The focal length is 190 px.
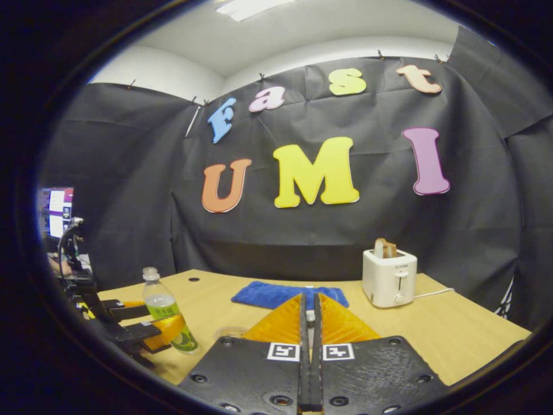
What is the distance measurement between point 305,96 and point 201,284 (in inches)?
44.96

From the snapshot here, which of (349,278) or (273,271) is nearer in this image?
(349,278)

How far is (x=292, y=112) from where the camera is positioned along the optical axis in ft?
2.762

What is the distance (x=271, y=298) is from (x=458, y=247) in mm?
723

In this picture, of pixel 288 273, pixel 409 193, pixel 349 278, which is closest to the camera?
pixel 409 193

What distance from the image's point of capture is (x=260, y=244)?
818 millimetres

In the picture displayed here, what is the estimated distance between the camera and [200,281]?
30.94 inches

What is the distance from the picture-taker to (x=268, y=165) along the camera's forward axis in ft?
2.797

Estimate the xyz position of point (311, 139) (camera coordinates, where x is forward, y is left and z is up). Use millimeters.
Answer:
(768, -142, 340)

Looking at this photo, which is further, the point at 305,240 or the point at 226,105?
the point at 226,105

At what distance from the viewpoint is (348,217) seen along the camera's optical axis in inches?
25.93

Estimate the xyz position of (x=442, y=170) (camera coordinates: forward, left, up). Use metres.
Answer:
(0.485, -0.592, 0.177)

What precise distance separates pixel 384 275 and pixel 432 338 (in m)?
0.231

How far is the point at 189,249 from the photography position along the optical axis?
3.507ft

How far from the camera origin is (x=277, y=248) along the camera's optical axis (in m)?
0.784

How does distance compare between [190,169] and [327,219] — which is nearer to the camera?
[327,219]

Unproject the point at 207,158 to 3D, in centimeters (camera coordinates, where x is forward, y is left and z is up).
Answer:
(107.1, 43.0, 33.9)

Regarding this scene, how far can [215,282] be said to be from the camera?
781 millimetres

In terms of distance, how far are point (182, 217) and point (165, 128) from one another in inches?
29.11

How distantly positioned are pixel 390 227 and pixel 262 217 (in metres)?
0.528

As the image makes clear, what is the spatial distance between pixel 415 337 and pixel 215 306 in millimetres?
569

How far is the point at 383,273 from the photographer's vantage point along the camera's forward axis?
0.387m

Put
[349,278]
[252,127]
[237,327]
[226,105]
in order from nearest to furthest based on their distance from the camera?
1. [237,327]
2. [349,278]
3. [252,127]
4. [226,105]
